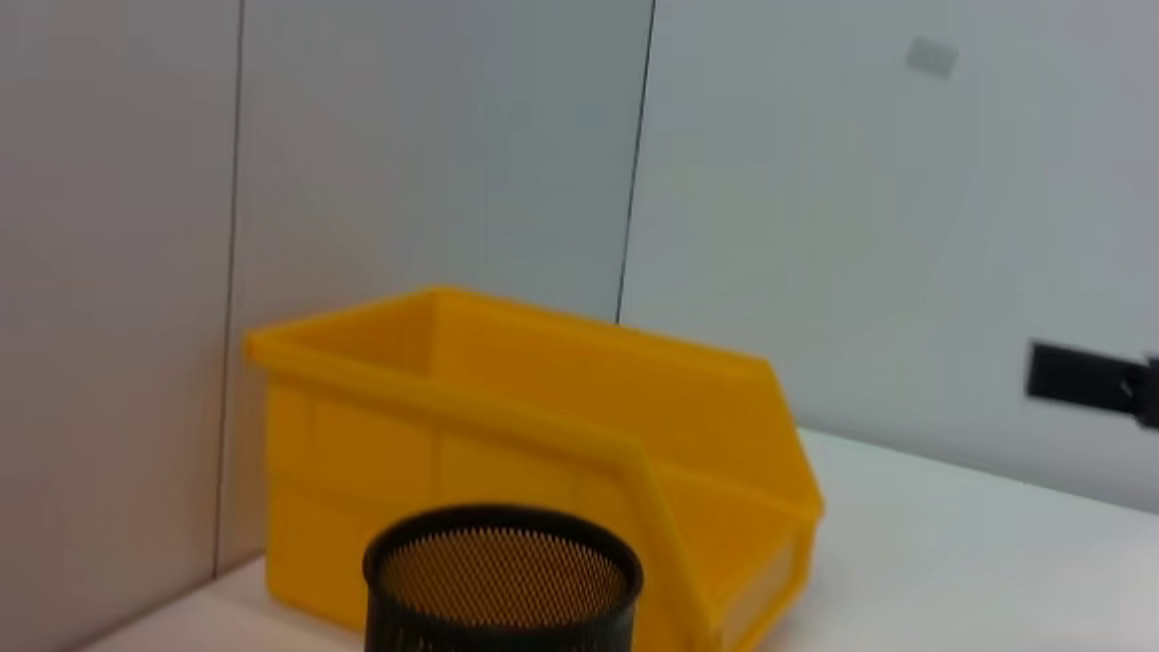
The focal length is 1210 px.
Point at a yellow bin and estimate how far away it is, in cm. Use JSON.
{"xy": [436, 399], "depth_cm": 46.3}
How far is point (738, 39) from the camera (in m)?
0.837
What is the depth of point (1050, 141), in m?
0.772
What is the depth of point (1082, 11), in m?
0.753
